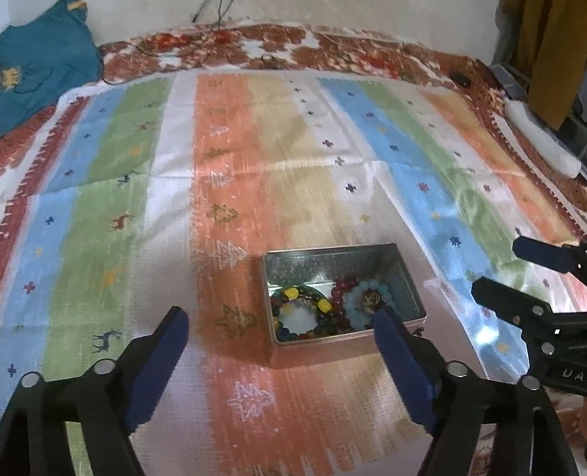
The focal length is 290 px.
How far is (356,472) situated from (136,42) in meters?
1.173

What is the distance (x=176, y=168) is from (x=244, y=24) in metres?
0.759

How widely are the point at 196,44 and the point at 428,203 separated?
834 millimetres

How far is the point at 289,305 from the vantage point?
0.963 feet

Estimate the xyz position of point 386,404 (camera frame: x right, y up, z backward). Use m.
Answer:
(0.091, -0.159, -0.232)

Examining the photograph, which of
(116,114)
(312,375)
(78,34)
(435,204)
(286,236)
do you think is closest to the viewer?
(312,375)

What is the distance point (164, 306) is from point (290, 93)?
546mm

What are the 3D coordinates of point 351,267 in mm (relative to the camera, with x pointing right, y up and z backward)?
(62, -31, -304)

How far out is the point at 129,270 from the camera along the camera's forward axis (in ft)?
0.949

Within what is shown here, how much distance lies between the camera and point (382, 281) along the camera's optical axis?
0.310 metres

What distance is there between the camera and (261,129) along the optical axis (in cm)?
49.6

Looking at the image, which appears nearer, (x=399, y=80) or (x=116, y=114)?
(x=116, y=114)

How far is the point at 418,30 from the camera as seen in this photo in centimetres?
88.3

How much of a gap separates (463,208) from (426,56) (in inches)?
33.91

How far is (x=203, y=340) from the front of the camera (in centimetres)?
25.6

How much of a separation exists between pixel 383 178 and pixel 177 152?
0.339m

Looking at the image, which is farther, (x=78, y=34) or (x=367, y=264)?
(x=78, y=34)

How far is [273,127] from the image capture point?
504 millimetres

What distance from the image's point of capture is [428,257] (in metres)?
0.345

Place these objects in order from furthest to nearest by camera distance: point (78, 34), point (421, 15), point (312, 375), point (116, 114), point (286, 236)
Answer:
1. point (421, 15)
2. point (78, 34)
3. point (116, 114)
4. point (286, 236)
5. point (312, 375)

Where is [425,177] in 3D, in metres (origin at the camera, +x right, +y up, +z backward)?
(0.241, 0.109, -0.475)

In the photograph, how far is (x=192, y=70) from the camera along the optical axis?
640 mm

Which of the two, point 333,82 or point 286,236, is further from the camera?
point 333,82
